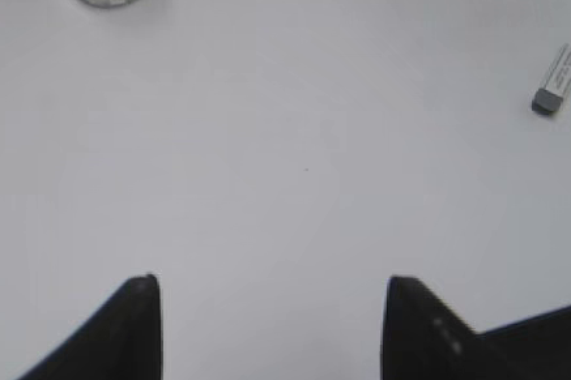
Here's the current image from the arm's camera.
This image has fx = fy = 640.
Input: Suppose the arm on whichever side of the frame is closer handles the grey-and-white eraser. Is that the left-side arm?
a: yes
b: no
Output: b
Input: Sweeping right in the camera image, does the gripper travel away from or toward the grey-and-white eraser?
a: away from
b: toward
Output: b
